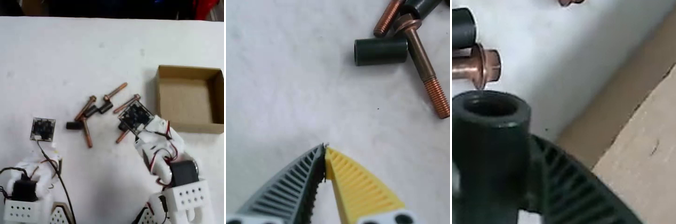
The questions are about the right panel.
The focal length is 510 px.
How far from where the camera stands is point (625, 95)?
22.5 cm

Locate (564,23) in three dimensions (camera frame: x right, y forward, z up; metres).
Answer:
(0.000, 0.244, 0.042)

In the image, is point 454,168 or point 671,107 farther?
point 671,107

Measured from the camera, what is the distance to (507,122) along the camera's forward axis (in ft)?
0.38

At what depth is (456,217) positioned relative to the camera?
12.4cm

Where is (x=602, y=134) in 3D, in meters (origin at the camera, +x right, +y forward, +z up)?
(0.015, 0.210, -0.009)

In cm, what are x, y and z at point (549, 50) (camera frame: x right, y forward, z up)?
(-0.6, 23.9, 2.8)

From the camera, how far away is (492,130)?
0.375 feet

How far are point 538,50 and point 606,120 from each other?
4.7 cm

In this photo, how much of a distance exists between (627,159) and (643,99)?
0.05 m

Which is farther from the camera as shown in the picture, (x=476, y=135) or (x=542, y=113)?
(x=542, y=113)

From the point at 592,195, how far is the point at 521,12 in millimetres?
143

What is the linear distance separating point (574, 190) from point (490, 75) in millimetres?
114

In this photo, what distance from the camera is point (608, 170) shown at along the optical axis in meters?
0.24

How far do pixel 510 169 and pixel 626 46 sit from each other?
15.2 cm

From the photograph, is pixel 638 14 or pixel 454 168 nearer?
pixel 454 168

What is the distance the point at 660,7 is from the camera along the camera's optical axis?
270 millimetres

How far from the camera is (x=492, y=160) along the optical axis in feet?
0.38

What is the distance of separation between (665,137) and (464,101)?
0.510 ft

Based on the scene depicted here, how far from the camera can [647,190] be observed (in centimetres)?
25.3

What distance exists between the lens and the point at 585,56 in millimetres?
248
